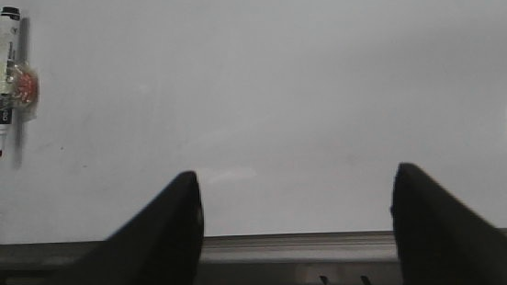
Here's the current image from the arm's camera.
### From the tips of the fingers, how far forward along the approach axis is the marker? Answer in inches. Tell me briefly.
13.0 inches more.

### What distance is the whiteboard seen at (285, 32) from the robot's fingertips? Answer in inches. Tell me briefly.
roughly 8.8 inches

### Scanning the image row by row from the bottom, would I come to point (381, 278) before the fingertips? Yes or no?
Yes.

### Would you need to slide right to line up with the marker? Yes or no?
no

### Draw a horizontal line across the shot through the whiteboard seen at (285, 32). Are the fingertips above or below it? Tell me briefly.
The fingertips appear below the whiteboard seen at (285, 32) in the shot.

